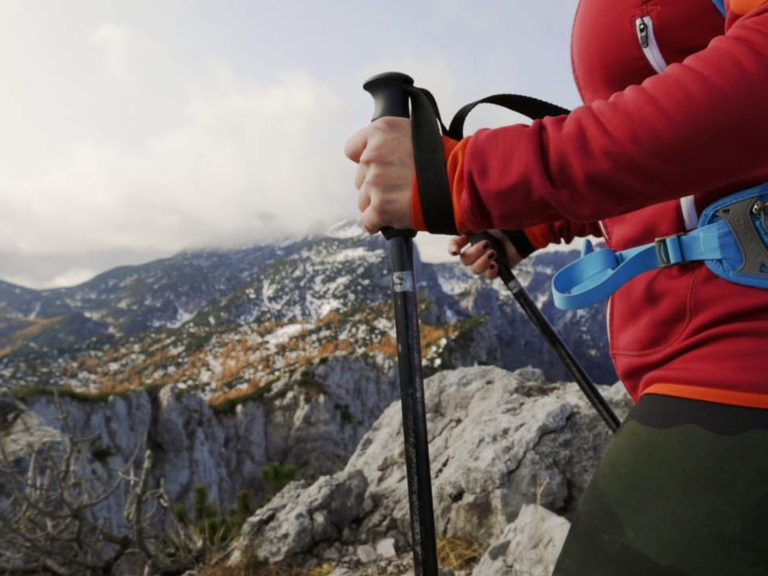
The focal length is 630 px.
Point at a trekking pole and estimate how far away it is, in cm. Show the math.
Position in the image: (549, 332)
Endpoints: (478, 232), (617, 429)
Size in the image = sqrt((617 - 478)**2 + (429 - 232)**2) = 241 px
True size ~ 36.8 cm
Distance from the camera = focal length * true size / size in the image = 630 * 36.8 / 241 = 96.2 cm
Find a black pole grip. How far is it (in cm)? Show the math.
Position in the image: (391, 106)
Endpoints: (387, 72), (398, 236)
Size in the image = sqrt((398 - 387)**2 + (236 - 72)**2) = 164 px
True size ~ 15.3 cm
Distance from the camera = focal length * true size / size in the image = 630 * 15.3 / 164 = 58.8 cm
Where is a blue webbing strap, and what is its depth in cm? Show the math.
Position in the image: (629, 265)
Endpoints: (553, 291), (719, 236)
Size in the image = sqrt((719 - 553)**2 + (291 - 236)**2) = 175 px
True size ~ 15.2 cm
Distance from the camera = focal length * true size / size in the image = 630 * 15.2 / 175 = 54.7 cm
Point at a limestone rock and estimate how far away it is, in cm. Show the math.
Position in the image: (471, 459)
Endpoints: (241, 542), (628, 401)
Size in the image = sqrt((628 - 241)**2 + (542 - 401)**2) = 412 px
True size ~ 111.1 cm
Distance from the camera = focal length * true size / size in the image = 630 * 111.1 / 412 = 169.9 cm
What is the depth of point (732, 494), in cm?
45.5
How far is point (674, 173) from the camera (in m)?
0.426
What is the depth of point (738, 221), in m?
0.482
